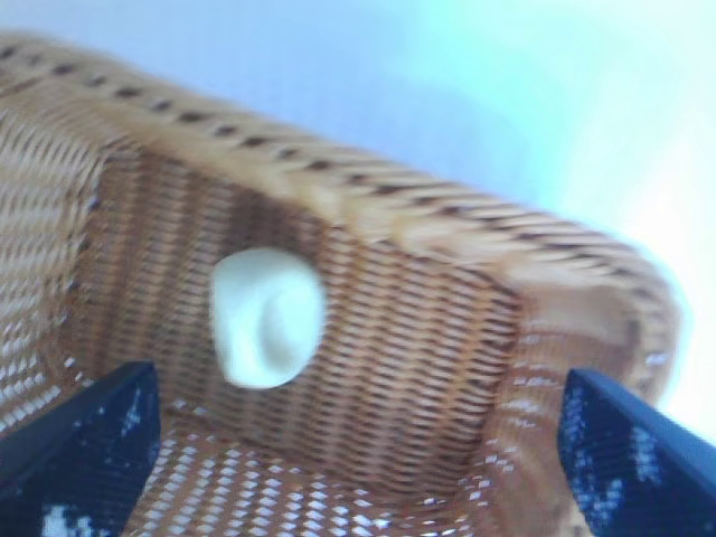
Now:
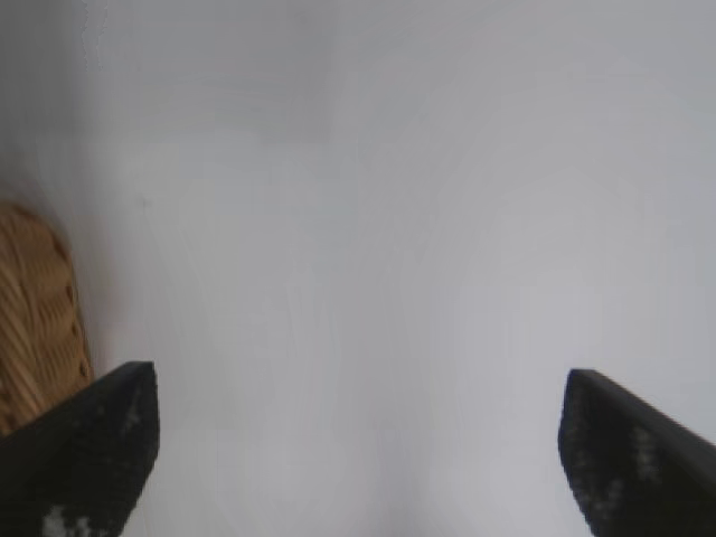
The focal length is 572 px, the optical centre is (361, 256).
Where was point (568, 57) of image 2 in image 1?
out of view
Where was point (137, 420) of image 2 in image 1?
on the gripper
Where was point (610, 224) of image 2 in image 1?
out of view
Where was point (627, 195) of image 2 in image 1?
out of view
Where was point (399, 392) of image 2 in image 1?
out of view
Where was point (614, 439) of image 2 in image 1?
on the gripper
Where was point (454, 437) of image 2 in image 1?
out of view
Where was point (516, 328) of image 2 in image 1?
out of view
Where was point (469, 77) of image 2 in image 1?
out of view
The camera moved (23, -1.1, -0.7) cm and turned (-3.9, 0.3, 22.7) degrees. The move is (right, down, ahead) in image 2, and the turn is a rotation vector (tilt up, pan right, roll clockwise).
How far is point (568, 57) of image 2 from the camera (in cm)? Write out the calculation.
Same point in image 1: out of view, so can't triangulate
Depth: about 26.6 cm
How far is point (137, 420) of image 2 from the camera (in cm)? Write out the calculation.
Same point in image 1: it moves with the camera, so can't triangulate
Depth: about 10.9 cm
